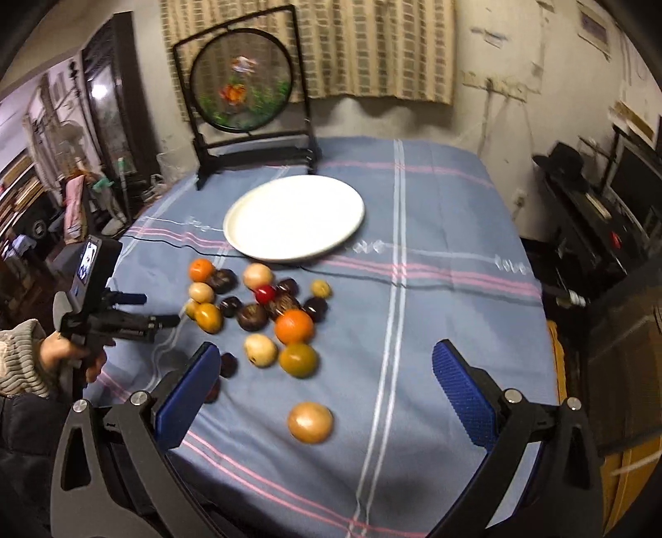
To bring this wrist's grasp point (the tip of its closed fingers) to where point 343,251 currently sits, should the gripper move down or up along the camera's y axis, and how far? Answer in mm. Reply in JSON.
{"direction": "up", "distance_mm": 66}

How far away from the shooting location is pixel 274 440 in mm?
217

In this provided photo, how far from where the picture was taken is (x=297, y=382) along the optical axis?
0.272 meters

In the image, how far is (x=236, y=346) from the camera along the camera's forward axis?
31.2 centimetres

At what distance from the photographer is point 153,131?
1.286 meters

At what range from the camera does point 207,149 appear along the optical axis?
2.072 feet

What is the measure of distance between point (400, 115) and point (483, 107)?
420mm

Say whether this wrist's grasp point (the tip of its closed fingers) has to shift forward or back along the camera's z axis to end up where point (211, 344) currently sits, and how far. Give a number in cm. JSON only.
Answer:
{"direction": "back", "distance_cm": 2.6}

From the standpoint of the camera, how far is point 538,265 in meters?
1.226

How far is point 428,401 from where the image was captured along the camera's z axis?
0.768 feet

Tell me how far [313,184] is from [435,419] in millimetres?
485

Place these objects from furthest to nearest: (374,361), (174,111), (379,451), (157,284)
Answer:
1. (174,111)
2. (157,284)
3. (374,361)
4. (379,451)

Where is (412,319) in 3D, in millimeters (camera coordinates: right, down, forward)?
(107, 63, 307)

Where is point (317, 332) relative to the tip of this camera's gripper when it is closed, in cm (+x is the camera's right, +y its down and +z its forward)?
(-1.5, 4.2, 18.5)

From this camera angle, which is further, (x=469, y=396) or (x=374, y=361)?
(x=374, y=361)

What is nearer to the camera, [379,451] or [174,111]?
[379,451]

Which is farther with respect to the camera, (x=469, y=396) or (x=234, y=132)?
(x=234, y=132)

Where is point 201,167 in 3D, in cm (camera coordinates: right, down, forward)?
(-38.1, -30.9, 65.1)

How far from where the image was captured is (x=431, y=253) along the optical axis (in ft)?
1.230

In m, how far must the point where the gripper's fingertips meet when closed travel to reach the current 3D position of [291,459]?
0.171

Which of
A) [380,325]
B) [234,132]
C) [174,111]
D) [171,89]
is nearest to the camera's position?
[380,325]

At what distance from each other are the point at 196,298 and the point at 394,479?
351 mm

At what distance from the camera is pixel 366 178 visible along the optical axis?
0.548 meters

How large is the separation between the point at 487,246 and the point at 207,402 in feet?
1.555

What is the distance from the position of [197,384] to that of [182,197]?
69.4 cm

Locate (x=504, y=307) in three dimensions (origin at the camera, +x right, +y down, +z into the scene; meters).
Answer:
(0.245, 0.052, 0.290)

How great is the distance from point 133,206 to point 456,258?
205.9 cm
